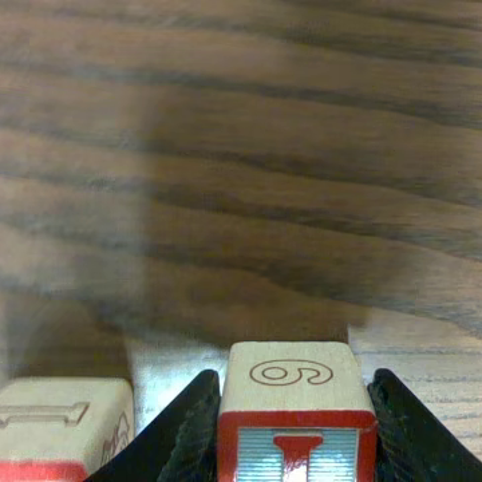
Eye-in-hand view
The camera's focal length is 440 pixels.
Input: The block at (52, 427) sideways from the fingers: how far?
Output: Left: 4.7 centimeters
